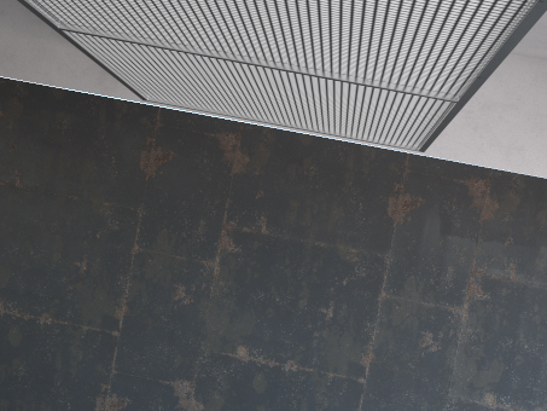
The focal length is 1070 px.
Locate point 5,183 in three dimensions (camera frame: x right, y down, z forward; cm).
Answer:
(-192, -15, 777)

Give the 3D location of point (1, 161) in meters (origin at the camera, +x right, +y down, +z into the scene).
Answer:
(-1.95, -0.31, 7.79)

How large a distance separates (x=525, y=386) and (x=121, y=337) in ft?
9.55

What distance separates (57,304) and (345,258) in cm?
210

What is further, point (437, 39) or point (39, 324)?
point (39, 324)

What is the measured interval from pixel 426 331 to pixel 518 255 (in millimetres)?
843

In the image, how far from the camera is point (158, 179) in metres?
7.71

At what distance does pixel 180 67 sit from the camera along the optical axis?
403 cm

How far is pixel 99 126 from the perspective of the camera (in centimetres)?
775

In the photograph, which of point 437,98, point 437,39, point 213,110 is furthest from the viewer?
point 213,110

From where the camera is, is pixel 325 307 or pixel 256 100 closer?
pixel 256 100

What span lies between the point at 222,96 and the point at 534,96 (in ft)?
11.8

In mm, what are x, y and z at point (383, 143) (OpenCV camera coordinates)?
(523, -293, 5113)

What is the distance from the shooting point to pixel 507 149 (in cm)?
758

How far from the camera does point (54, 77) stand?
25.5 feet

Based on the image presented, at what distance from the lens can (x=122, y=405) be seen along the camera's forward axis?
7.65 m

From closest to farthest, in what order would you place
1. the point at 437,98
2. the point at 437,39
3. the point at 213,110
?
the point at 437,39 < the point at 437,98 < the point at 213,110

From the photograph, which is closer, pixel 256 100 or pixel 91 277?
pixel 256 100

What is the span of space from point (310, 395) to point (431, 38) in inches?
204

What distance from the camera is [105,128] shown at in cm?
775

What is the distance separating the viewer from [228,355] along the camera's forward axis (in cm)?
762

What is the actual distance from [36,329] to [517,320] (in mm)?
3443

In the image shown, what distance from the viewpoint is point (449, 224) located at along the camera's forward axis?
7.58 metres
